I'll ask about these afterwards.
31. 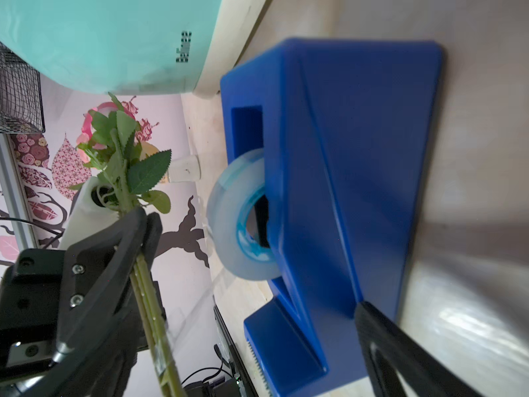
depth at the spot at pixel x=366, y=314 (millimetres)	92
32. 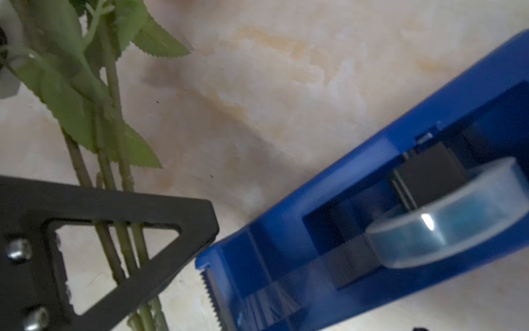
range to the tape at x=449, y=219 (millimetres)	81
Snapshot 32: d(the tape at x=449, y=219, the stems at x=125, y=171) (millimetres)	131
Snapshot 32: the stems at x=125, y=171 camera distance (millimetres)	140
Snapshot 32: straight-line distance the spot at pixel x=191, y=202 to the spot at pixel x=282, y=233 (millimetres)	41
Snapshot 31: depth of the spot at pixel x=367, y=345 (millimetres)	94
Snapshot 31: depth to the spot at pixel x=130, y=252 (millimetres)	125
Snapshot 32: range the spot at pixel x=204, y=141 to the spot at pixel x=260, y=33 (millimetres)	77
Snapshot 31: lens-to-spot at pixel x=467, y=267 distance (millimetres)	93
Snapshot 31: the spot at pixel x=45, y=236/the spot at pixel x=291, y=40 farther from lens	spot at pixel x=45, y=236
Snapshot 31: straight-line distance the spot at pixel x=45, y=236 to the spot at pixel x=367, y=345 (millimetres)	779
